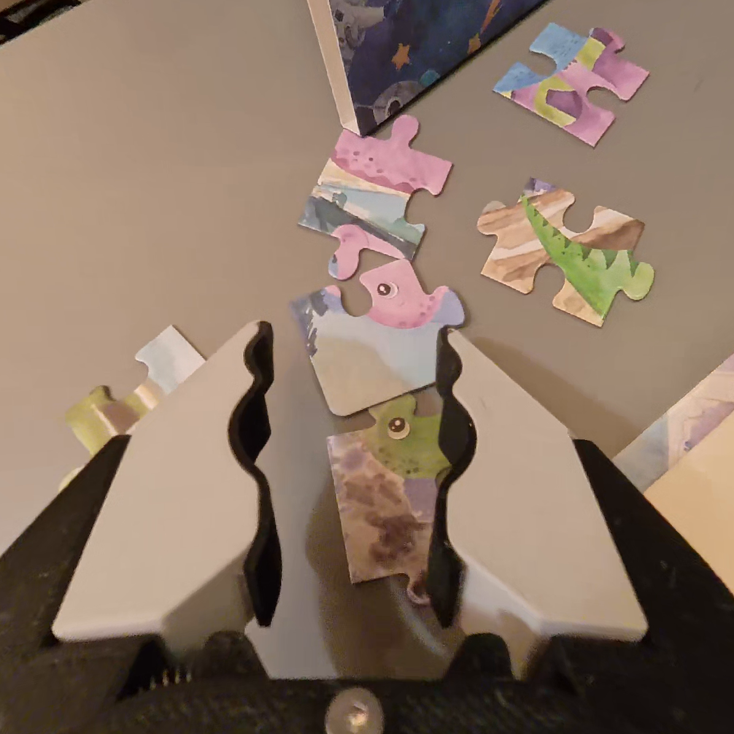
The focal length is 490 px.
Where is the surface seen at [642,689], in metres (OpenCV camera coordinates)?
(0.031, 0.037, 0.055)

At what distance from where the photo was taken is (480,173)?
0.633 feet

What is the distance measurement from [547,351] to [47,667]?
0.511ft

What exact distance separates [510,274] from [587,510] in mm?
116

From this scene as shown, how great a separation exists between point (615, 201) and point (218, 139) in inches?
6.11

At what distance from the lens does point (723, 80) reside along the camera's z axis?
0.206 meters

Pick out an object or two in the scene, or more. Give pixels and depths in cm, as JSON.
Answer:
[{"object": "grey table", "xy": [30, 240], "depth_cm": 18.4}]

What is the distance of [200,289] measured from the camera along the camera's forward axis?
0.178 m

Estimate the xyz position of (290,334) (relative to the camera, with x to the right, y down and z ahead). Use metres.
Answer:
(-0.027, -0.011, 0.172)

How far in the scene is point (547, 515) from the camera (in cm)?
7.7

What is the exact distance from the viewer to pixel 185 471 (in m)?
0.084

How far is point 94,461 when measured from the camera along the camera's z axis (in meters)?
0.087

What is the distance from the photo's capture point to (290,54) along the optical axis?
212 mm

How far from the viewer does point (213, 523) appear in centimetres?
7.5

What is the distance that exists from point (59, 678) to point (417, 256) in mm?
157
